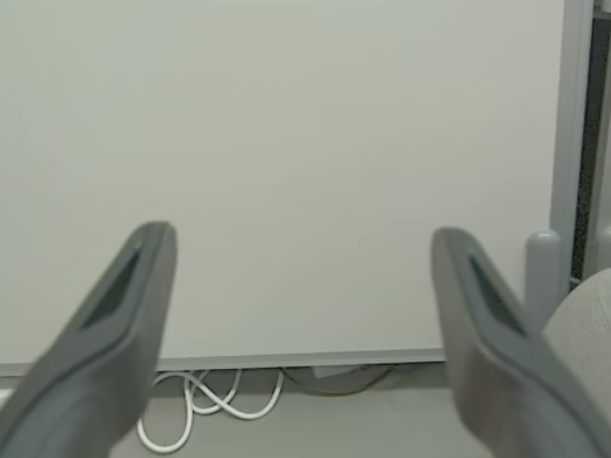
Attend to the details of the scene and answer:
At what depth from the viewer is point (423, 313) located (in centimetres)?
81.7

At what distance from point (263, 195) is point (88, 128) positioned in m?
0.214

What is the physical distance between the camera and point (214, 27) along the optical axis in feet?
2.239

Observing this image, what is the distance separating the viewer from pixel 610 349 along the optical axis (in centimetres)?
41.6

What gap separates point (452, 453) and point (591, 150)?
15.45 inches

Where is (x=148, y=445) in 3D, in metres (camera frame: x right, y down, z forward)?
(-0.200, 0.275, 0.833)

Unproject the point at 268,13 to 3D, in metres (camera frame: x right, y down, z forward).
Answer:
(-0.039, -0.224, 0.673)

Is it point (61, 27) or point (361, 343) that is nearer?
point (61, 27)

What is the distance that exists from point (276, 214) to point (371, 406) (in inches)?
11.83

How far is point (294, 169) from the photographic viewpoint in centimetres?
74.7

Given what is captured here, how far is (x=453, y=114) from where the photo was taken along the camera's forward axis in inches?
27.89

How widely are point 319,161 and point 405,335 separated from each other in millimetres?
259

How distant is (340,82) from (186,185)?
0.216 metres

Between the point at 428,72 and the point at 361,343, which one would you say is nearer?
the point at 428,72

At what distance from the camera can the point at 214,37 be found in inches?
27.06

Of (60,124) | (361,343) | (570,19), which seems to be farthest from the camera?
(361,343)

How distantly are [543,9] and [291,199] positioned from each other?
0.340 meters

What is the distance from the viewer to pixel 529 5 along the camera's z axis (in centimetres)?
65.4

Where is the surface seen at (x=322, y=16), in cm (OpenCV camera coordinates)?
(1.7, -22.1, 67.1)

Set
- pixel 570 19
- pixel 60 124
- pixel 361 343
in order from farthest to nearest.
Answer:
1. pixel 361 343
2. pixel 60 124
3. pixel 570 19

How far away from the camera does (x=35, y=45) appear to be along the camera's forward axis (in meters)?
0.703

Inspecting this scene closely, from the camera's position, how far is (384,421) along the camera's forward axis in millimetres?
845

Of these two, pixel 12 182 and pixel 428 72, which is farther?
pixel 12 182
